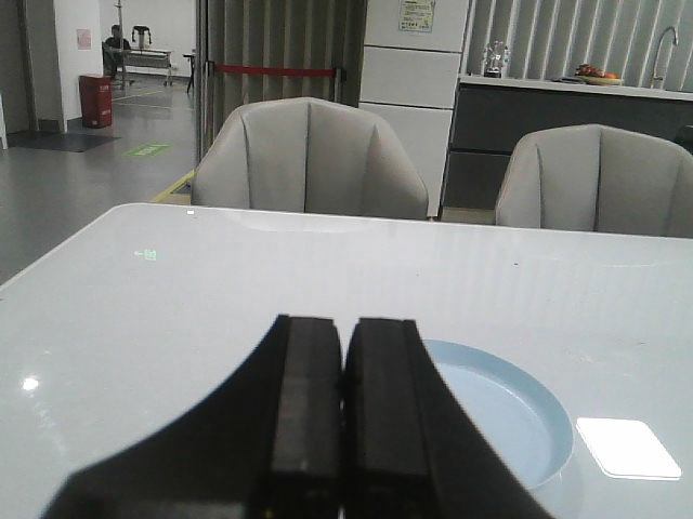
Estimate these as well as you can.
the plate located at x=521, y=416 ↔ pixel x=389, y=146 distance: 77.0 cm
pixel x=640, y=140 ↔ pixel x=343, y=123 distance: 60.5 cm
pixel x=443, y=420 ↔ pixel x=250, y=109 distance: 109.1 cm
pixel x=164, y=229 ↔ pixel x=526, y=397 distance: 55.7 cm
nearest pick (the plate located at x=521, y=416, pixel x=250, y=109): the plate located at x=521, y=416
